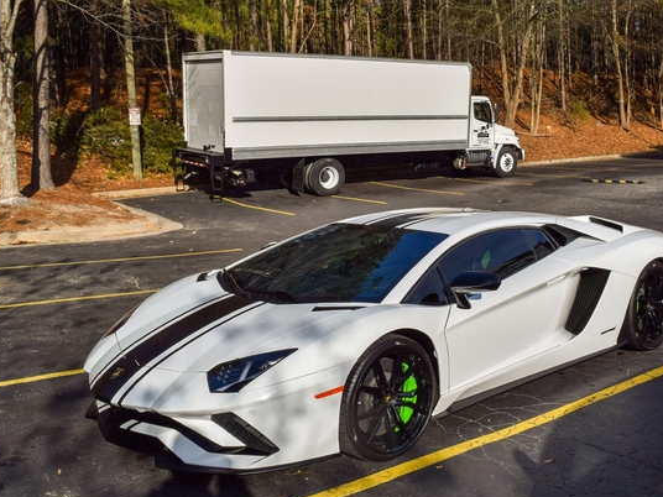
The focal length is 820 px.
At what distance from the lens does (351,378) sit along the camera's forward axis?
4355 mm

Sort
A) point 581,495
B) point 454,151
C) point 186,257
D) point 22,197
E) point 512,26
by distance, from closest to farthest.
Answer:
point 581,495
point 186,257
point 22,197
point 454,151
point 512,26

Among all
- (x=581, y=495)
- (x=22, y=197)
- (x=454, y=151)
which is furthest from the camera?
(x=454, y=151)

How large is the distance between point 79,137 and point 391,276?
20215 mm

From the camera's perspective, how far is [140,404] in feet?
14.0

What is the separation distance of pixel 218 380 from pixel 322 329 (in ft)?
2.07

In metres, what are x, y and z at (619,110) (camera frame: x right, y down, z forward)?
(16.74, -8.03, 47.31)

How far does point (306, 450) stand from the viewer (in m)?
4.23

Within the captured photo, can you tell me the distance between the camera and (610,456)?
4665mm

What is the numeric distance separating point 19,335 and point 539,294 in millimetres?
4632

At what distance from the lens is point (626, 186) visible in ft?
69.2

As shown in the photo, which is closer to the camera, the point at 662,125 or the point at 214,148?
the point at 214,148

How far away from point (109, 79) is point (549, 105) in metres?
23.0

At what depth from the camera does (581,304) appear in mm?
5873

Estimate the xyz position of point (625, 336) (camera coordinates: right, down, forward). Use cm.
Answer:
(227, 68, 628)

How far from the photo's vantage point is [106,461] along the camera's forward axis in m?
4.71

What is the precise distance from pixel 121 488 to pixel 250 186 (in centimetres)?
1845

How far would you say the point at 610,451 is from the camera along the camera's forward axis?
4731 millimetres

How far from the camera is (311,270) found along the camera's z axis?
5444 mm

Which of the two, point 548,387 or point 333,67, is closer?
point 548,387

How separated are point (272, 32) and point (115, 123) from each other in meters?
34.2

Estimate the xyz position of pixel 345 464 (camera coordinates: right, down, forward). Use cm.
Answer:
(8, 122, 464)

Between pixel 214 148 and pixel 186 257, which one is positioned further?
pixel 214 148
